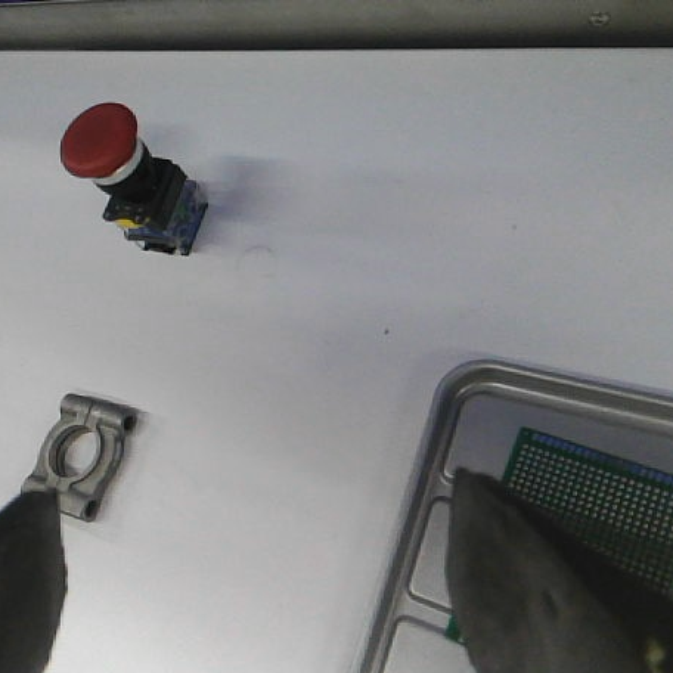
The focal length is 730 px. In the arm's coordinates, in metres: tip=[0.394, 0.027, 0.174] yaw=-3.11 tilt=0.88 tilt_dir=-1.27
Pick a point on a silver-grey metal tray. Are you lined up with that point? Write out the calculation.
Silver-grey metal tray: pixel (489, 399)
Going straight down, the gripper lands at: (408, 633)
Offset right in the picture ~ 0.042 m
Offset up in the picture ~ 0.081 m
Picture right, in the arm's axes = (cos(yaw), sin(yaw)) = (cos(-3.11), sin(-3.11)) = (-1.000, -0.032)
Picture up, in the arm's axes = (-sin(yaw), cos(yaw)) = (0.032, -1.000)
Move = offset right * picture right + offset up * picture up = 0.042 * (-1.000, -0.032) + 0.081 * (0.032, -1.000) = (-0.039, -0.082) m
New position = tip + move = (0.394, 0.027) + (-0.039, -0.082) = (0.355, -0.055) m
Distance to move = sqrt((-0.039)**2 + (-0.082)**2) = 0.091 m
Lined up (within 0.02 m)? 0.091 >= 0.02, so no
